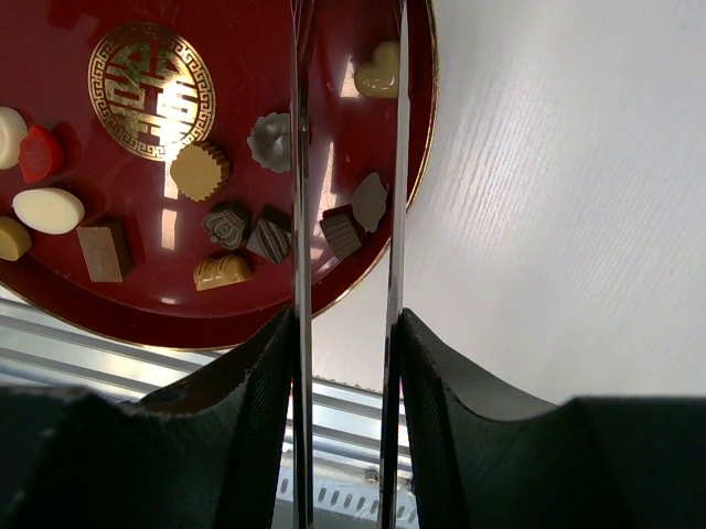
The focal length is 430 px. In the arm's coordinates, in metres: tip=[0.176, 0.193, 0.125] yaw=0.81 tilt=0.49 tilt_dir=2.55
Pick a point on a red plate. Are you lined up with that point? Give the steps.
Red plate: pixel (332, 131)
Where the gripper would land: (365, 228)
Offset right in the picture ≈ -0.019 m
Offset up in the picture ≈ 0.051 m
Picture right, in the arm's axes = (cos(yaw), sin(yaw)) = (cos(0.81), sin(0.81)) = (0.689, 0.724)
Picture up, in the arm's axes = (-sin(yaw), cos(yaw)) = (-0.724, 0.689)
Move = offset right · picture right + offset up · picture up = -0.019 · (0.689, 0.724) + 0.051 · (-0.724, 0.689) = (-0.050, 0.021) m
New position = tip + move = (0.176, 0.193) + (-0.050, 0.021) = (0.126, 0.214) m
Length of the move = √((-0.050)² + 0.021²) = 0.054 m
Lined up (within 0.02 m)? 0.054 ≥ 0.02, so no
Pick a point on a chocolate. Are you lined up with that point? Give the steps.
Chocolate: pixel (342, 233)
Where the gripper would land: (365, 228)
Offset right in the picture ≈ -0.014 m
Offset up in the picture ≈ -0.003 m
Picture right, in the arm's axes = (cos(yaw), sin(yaw)) = (cos(0.81), sin(0.81)) = (0.689, 0.724)
Picture up, in the arm's axes = (-sin(yaw), cos(yaw)) = (-0.724, 0.689)
Move = offset right · picture right + offset up · picture up = -0.014 · (0.689, 0.724) + (-0.003) · (-0.724, 0.689) = (-0.007, -0.012) m
New position = tip + move = (0.176, 0.193) + (-0.007, -0.012) = (0.169, 0.181) m
Length of the move = √((-0.007)² + (-0.012)²) = 0.014 m
Lined up (within 0.02 m)? 0.014 < 0.02, so yes
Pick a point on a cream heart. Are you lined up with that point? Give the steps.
Cream heart: pixel (382, 68)
Where the gripper would land: (365, 228)
Offset right in the picture ≈ 0.006 m
Offset up in the picture ≈ 0.082 m
Picture right, in the arm's axes = (cos(yaw), sin(yaw)) = (cos(0.81), sin(0.81)) = (0.689, 0.724)
Picture up, in the arm's axes = (-sin(yaw), cos(yaw)) = (-0.724, 0.689)
Move = offset right · picture right + offset up · picture up = 0.006 · (0.689, 0.724) + 0.082 · (-0.724, 0.689) = (-0.055, 0.061) m
New position = tip + move = (0.176, 0.193) + (-0.055, 0.061) = (0.121, 0.254) m
Length of the move = √((-0.055)² + 0.061²) = 0.082 m
Lined up (within 0.02 m)? 0.082 ≥ 0.02, so no
